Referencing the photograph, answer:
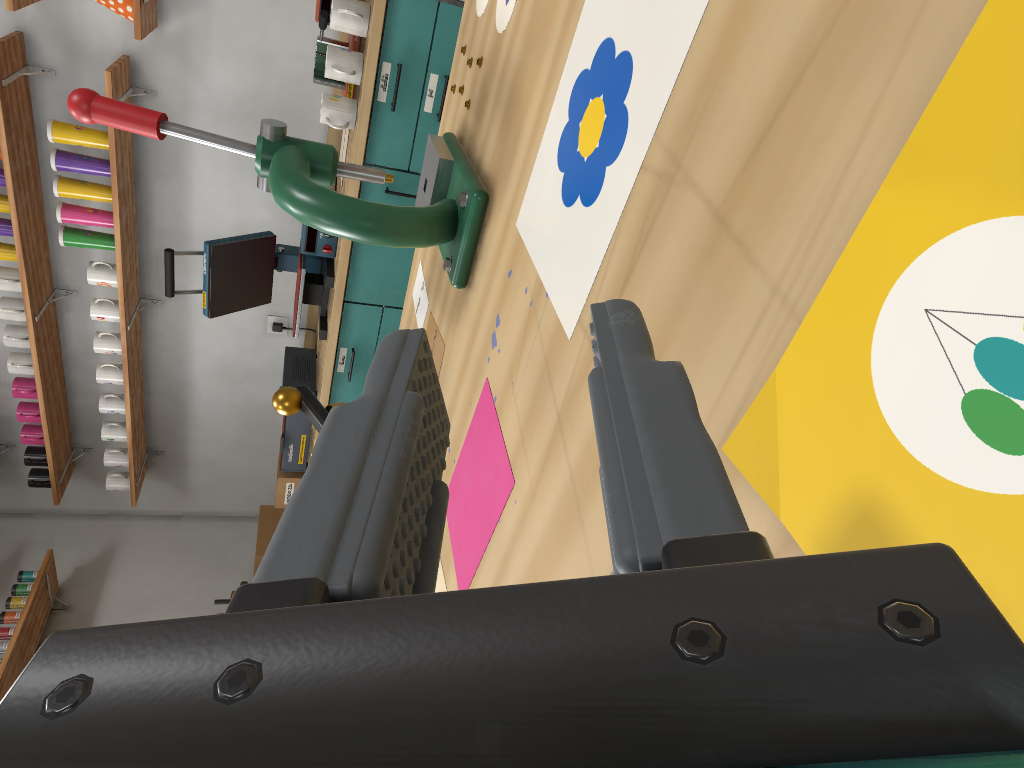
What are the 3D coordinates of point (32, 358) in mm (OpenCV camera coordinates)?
(-1686, -90, 2317)

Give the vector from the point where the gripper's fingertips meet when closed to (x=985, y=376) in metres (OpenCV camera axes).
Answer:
(0.104, 0.002, -0.007)

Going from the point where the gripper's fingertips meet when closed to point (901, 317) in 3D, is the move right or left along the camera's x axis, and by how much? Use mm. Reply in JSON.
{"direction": "right", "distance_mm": 98}

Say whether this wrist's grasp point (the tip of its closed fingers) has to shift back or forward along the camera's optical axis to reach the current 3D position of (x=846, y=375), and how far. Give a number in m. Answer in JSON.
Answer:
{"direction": "forward", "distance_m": 0.028}

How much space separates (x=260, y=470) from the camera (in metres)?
3.146

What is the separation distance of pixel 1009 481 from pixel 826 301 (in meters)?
0.069

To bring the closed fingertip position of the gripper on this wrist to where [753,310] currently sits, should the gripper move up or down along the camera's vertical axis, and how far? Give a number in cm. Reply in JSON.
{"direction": "up", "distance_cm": 2.2}

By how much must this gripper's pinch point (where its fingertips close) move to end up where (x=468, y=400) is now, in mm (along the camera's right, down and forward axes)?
(-37, 17, 395)

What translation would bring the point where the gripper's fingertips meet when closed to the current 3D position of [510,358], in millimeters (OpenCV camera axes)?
(-2, -14, 305)

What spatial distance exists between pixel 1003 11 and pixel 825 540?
13.5cm

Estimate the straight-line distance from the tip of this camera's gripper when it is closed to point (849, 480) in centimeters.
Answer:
9.8

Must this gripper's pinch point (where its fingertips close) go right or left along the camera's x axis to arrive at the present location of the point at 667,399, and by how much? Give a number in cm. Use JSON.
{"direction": "right", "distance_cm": 2.4}

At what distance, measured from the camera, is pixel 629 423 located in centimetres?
10.4

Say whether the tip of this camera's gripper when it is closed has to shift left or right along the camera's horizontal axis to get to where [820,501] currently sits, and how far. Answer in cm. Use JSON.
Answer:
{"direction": "right", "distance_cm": 8.6}

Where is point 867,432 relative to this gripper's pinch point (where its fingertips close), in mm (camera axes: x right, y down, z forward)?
(93, 17, 20)

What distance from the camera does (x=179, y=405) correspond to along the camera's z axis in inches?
111.69

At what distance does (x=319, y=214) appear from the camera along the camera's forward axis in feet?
1.687

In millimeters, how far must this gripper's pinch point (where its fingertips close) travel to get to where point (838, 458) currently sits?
97

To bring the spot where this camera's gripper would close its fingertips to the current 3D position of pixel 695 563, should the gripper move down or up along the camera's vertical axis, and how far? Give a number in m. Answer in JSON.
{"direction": "down", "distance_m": 0.024}

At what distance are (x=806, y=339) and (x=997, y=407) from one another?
0.194 feet
